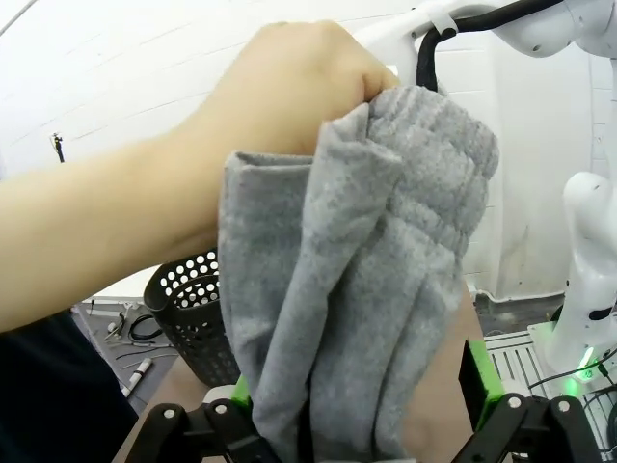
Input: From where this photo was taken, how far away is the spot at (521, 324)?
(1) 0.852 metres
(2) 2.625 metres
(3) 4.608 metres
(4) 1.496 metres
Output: 4
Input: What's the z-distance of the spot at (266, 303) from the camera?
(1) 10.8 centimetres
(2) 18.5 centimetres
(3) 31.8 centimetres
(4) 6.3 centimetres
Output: 1
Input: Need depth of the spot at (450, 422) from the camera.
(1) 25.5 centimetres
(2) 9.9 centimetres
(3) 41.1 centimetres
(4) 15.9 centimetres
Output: 3
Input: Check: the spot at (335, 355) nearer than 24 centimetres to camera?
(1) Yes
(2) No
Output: 1
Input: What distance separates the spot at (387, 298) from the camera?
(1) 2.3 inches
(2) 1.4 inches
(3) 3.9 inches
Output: 3
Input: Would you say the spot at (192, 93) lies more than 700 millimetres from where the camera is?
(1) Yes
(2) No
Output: 1
